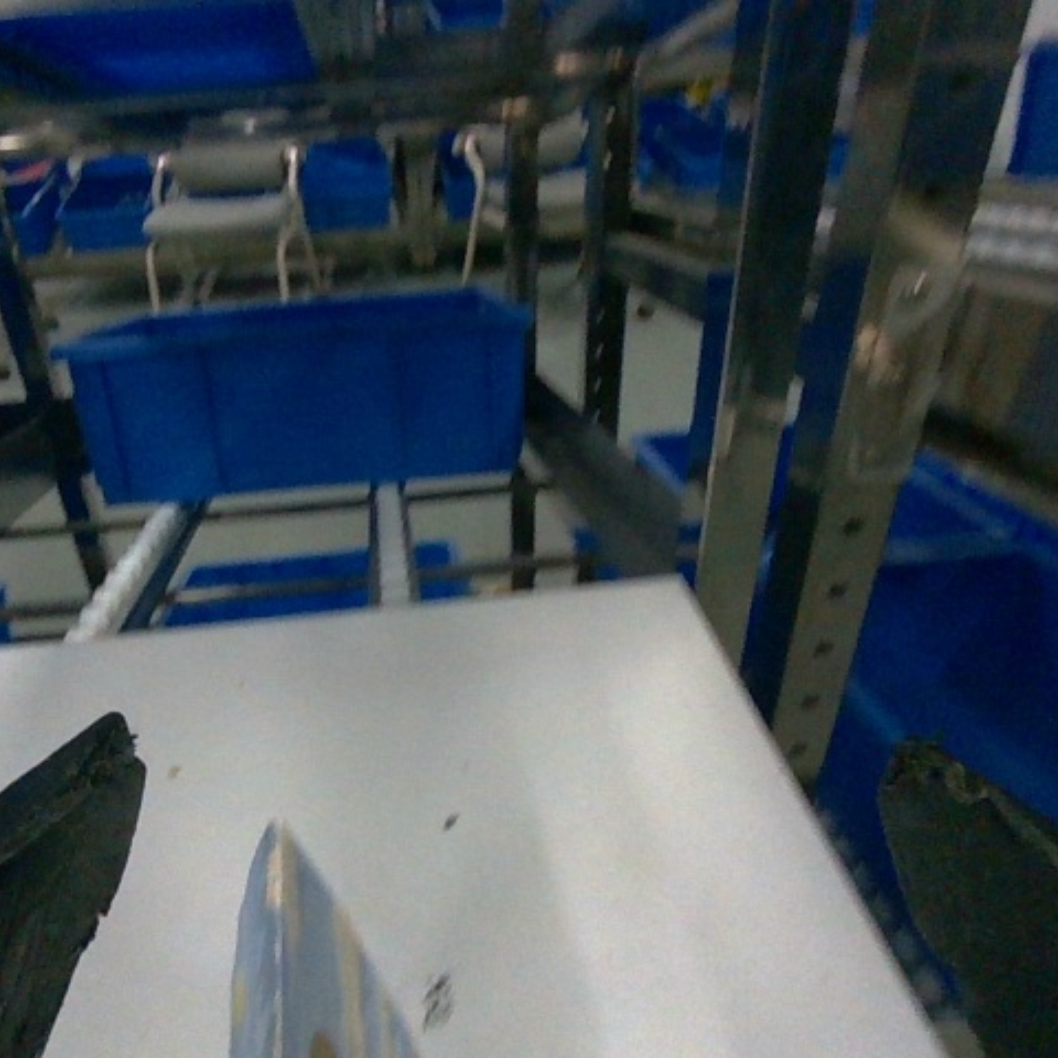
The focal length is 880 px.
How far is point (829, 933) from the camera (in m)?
0.32
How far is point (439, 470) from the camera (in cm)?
93.4
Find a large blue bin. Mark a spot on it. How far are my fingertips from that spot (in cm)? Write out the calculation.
Where the fingertips would meet: at (509, 743), depth ≈ 10.1 cm
Large blue bin: at (397, 386), depth ≈ 89.5 cm
Ahead = object depth - fingertip depth = 89.5 - 10.1 = 79.4 cm
Right of the fingertips ≈ -4.2 cm
Down from the fingertips ≈ -18.3 cm
Distance = √(ahead² + right² + down²) = √(79.4² + (-4.2)² + (-18.3)²) = 81.6 cm
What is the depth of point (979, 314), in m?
0.45
